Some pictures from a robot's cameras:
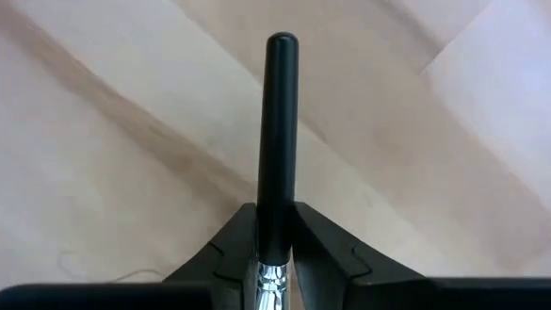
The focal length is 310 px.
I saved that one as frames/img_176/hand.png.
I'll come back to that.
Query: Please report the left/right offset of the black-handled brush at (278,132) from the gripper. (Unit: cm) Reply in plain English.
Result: The left/right displacement of the black-handled brush at (278,132) relative to the tool tip is 0.2 centimetres left.
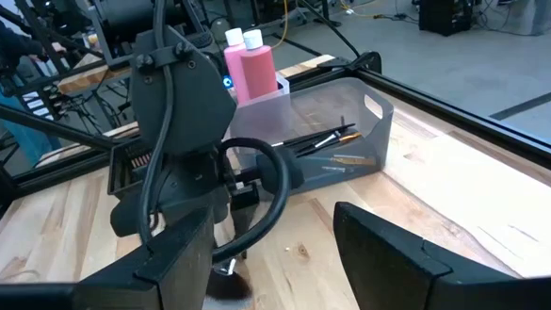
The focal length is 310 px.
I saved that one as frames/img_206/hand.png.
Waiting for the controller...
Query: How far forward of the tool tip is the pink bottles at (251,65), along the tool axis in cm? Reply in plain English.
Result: The approach depth from the fingertips to the pink bottles at (251,65) is about 40.6 centimetres.
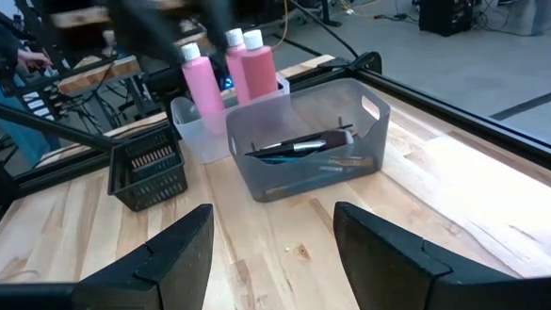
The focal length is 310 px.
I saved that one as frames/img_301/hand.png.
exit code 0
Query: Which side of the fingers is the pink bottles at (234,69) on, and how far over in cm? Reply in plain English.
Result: Centering the tool tip on the pink bottles at (234,69) calls for a sideways translation of 4.1 centimetres left.
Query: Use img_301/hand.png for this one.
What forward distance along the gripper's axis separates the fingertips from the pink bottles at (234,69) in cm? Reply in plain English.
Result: Along where the gripper points, the separation between its tips and the pink bottles at (234,69) is 43.6 centimetres.
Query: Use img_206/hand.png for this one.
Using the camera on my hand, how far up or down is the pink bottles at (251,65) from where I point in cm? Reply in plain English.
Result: In the gripper's frame, the pink bottles at (251,65) sits relative to its pointing line, up or down, at 4.0 centimetres up.
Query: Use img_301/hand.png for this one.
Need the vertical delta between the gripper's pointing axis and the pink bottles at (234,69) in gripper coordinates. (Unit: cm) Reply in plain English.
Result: In end-effector coordinates, the vertical delta from the gripper's pointing axis to the pink bottles at (234,69) is 3.4 centimetres up.
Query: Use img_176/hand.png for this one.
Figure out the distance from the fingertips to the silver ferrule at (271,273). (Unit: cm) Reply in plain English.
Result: The Euclidean distance from the gripper fingertips to the silver ferrule at (271,273) is 1.8 centimetres.
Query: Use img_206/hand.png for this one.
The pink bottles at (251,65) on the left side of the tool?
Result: Yes.
